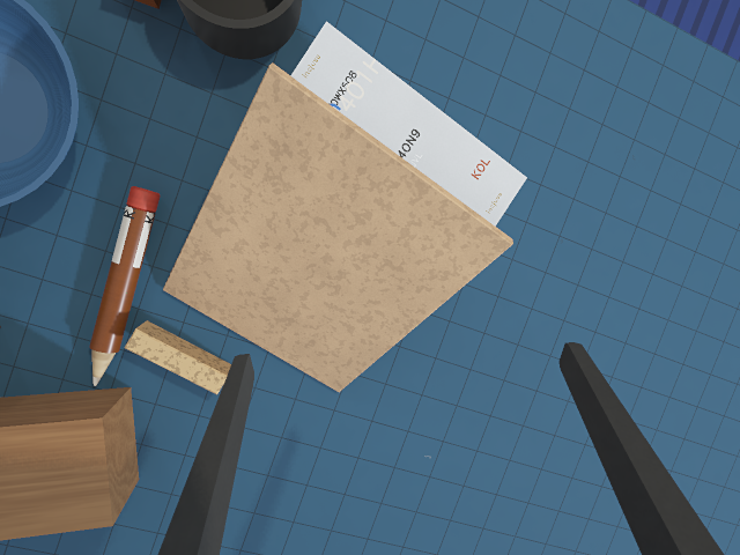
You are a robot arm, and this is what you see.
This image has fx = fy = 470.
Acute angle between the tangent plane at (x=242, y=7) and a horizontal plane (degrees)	0°
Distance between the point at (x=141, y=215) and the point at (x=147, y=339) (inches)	2.5 inches
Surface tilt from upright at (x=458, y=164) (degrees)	90°
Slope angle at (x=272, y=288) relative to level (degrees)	39°
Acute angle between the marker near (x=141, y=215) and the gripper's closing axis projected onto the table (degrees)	71°
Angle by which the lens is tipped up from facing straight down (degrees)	12°
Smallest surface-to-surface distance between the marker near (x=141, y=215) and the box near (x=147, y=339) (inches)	0.2 inches
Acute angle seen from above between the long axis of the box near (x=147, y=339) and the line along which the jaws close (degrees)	34°
